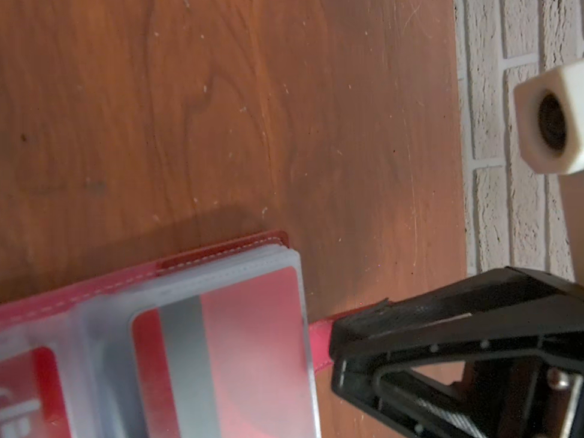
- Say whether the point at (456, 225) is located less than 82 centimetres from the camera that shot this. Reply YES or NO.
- YES.
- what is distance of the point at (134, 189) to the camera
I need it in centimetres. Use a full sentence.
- The point at (134, 189) is at a depth of 11.2 centimetres.
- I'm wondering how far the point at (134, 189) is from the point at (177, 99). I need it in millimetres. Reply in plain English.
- Straight-line distance, the point at (177, 99) to the point at (134, 189): 31 millimetres.
